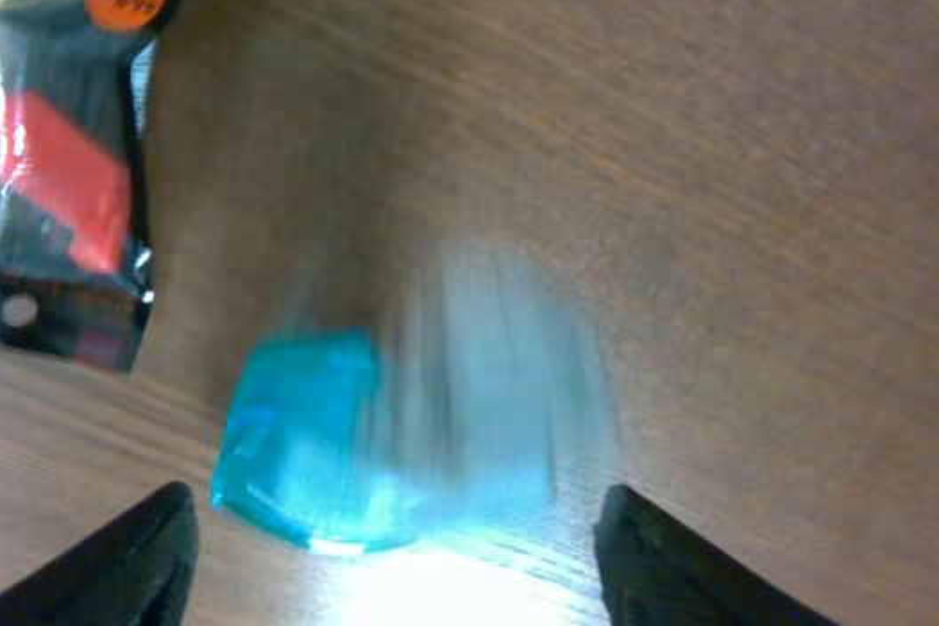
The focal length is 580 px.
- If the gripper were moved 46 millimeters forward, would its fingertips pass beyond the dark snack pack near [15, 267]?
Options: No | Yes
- No
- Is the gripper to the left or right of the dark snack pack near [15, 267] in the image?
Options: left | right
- right
